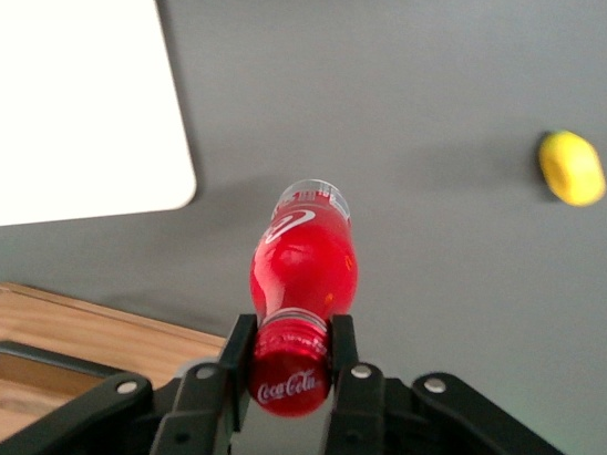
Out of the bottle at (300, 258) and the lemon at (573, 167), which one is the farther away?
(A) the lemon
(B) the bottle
A
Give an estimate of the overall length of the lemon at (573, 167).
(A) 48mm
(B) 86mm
B
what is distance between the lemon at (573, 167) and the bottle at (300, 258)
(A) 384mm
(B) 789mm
A
